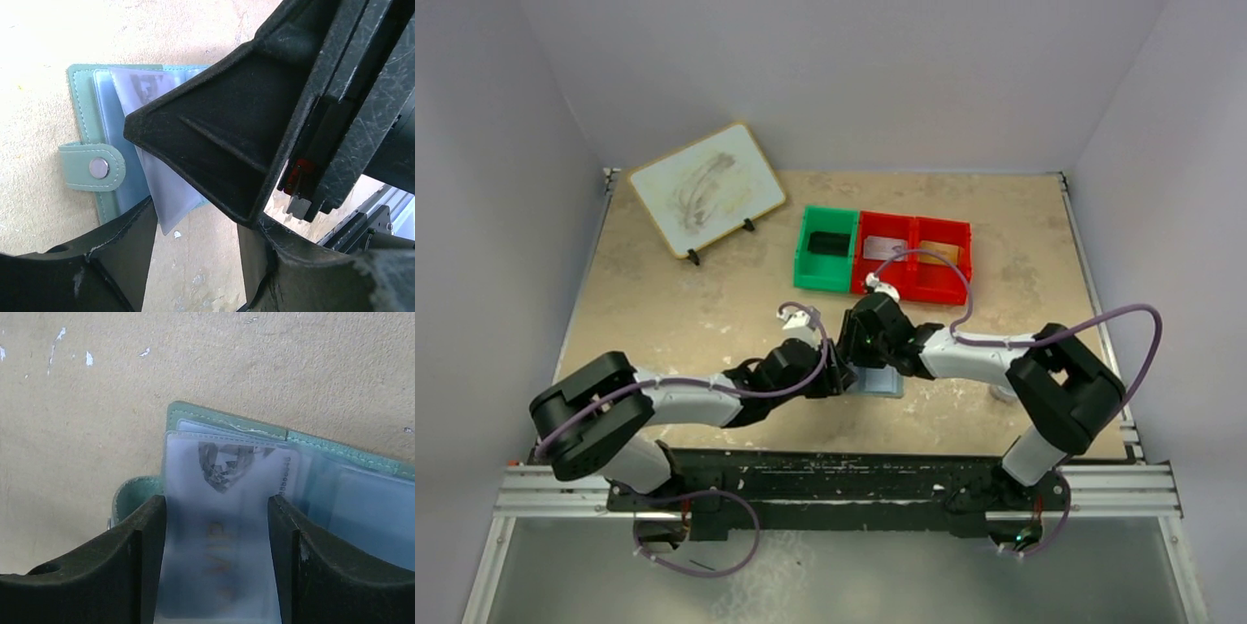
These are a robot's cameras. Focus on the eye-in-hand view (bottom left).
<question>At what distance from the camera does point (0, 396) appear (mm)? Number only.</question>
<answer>229</answer>
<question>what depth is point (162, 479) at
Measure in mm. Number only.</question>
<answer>169</answer>
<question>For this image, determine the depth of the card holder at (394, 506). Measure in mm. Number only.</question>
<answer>126</answer>
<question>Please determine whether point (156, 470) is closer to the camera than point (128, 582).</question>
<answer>No</answer>
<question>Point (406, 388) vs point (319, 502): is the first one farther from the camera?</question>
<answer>No</answer>
